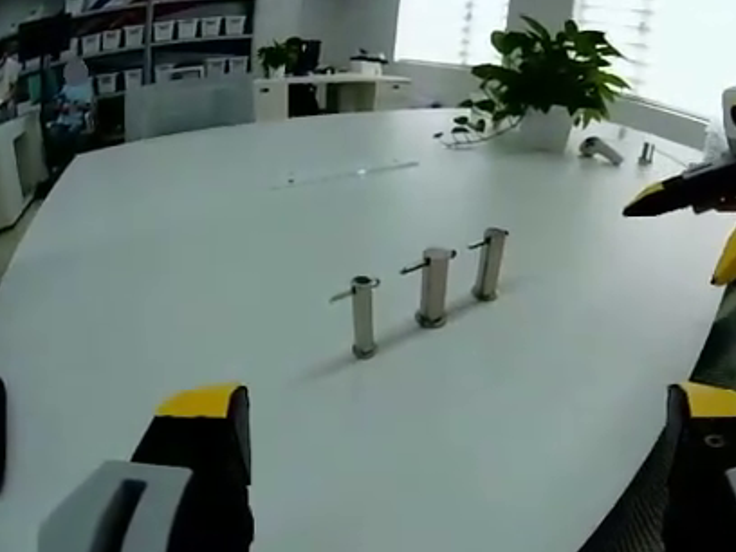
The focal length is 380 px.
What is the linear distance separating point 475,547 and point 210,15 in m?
5.553

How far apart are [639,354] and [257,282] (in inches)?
13.87

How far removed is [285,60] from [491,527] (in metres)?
3.549

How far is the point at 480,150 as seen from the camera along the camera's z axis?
831mm

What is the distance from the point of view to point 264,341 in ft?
0.964

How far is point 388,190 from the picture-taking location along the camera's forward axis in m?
0.580

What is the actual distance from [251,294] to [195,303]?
0.055m

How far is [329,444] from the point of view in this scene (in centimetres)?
21.7

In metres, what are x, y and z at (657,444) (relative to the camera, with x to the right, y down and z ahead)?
(0.189, 0.129, 0.191)

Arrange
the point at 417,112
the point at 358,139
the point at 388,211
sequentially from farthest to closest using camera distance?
the point at 417,112
the point at 358,139
the point at 388,211

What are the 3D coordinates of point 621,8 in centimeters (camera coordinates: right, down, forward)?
(160.9, -177.3, 164.6)

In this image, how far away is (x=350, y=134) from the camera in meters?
0.933

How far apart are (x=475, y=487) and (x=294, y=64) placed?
3664 millimetres

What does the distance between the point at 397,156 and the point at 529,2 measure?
2623 mm

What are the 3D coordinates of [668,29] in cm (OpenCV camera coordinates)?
(179.2, -150.4, 143.1)

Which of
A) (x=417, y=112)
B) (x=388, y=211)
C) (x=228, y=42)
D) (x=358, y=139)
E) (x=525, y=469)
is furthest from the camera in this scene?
(x=228, y=42)

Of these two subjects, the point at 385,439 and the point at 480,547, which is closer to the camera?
the point at 480,547

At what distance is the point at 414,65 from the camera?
3.644 m

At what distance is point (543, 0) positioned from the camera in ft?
6.894

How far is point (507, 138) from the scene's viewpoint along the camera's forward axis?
3.214 feet

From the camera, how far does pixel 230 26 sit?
4.052 meters

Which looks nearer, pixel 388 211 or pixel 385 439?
pixel 385 439

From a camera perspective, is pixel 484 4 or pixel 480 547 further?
pixel 484 4
